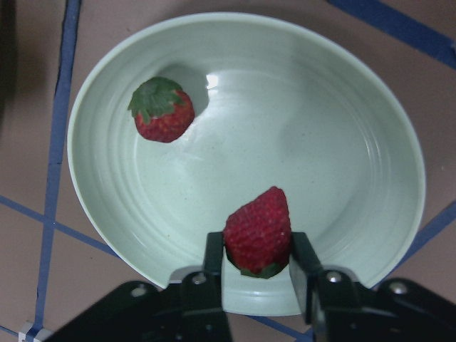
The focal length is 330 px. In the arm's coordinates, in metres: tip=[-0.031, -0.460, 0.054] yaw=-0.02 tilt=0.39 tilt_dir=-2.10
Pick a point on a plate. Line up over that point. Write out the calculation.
Plate: at (296, 117)
Where the gripper would land: (257, 251)
Offset right in the image ≈ 0.012 m
Offset up in the image ≈ 0.049 m
Image right, in the arm's axes = (cos(yaw), sin(yaw)) = (cos(-0.02), sin(-0.02)) = (1.000, -0.020)
Image up, in the arm's axes = (-sin(yaw), cos(yaw)) = (0.020, 1.000)
Move = offset right · image right + offset up · image up = 0.012 · (1.000, -0.020) + 0.049 · (0.020, 1.000) = (0.013, 0.049) m
Target = tip + move = (-0.031, -0.460) + (0.013, 0.049) = (-0.018, -0.411) m
Distance to move = √(0.013² + 0.049²) = 0.051 m
Lined up before moving (within 0.02 m)? 0.051 ≥ 0.02, so no
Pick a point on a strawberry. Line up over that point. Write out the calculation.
Strawberry: at (160, 107)
Where the gripper would land: (257, 251)
Offset right in the image ≈ -0.052 m
Offset up in the image ≈ 0.060 m
Image right, in the arm's axes = (cos(yaw), sin(yaw)) = (cos(-0.02), sin(-0.02)) = (1.000, -0.020)
Image up, in the arm's axes = (-sin(yaw), cos(yaw)) = (0.020, 1.000)
Move = offset right · image right + offset up · image up = -0.052 · (1.000, -0.020) + 0.060 · (0.020, 1.000) = (-0.051, 0.061) m
Target = tip + move = (-0.031, -0.460) + (-0.051, 0.061) = (-0.082, -0.399) m
Distance to move = √((-0.051)² + 0.061²) = 0.080 m
Lined up before moving (within 0.02 m)? 0.080 ≥ 0.02, so no
